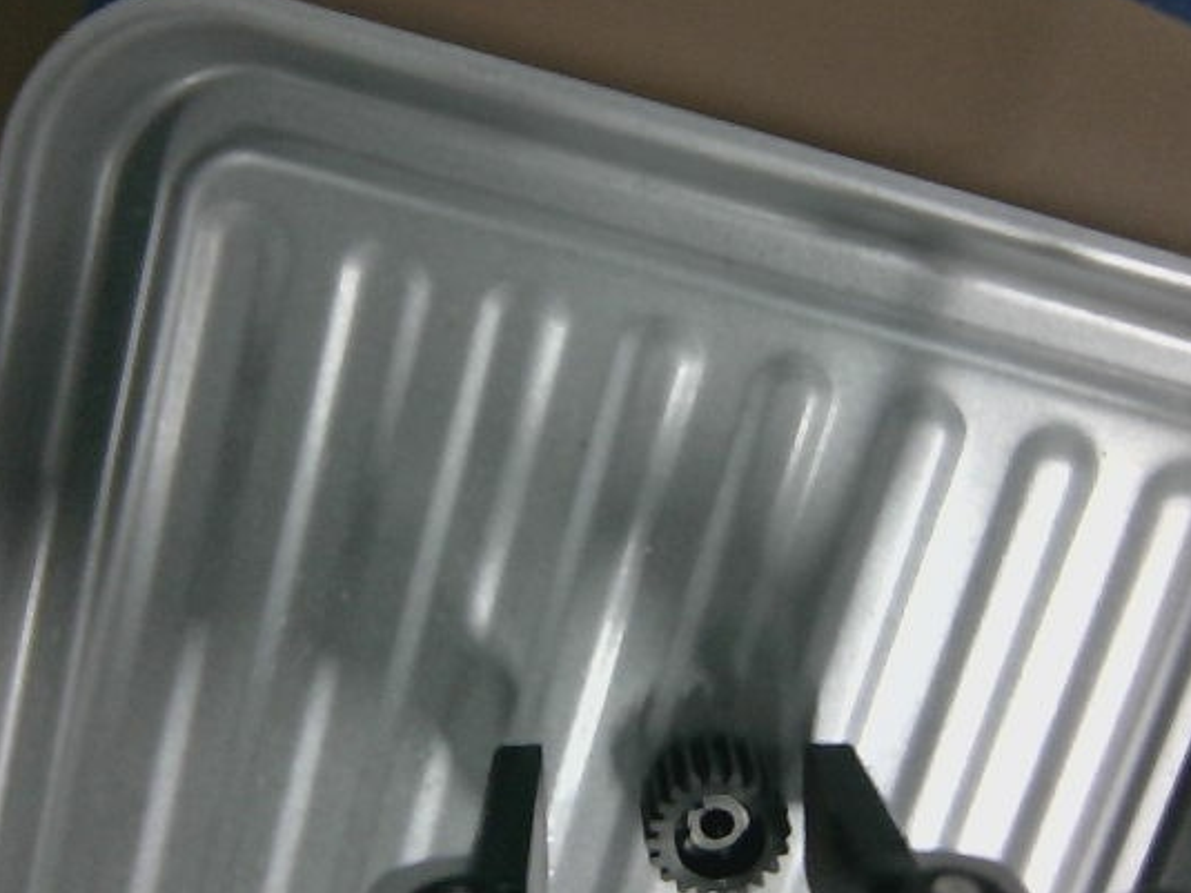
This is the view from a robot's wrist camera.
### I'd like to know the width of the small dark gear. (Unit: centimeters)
2.1 cm

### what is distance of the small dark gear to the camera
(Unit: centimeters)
15.0 cm

